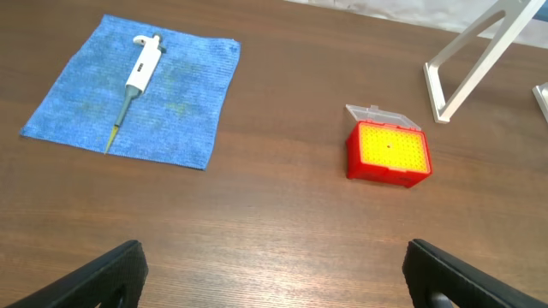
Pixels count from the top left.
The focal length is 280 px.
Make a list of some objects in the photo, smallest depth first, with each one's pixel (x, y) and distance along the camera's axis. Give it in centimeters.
1. white metal stand: [516, 14], 43.0 cm
2. red pipette tip box: [378, 151], 45.6 cm
3. blue cloth: [175, 121], 49.4 cm

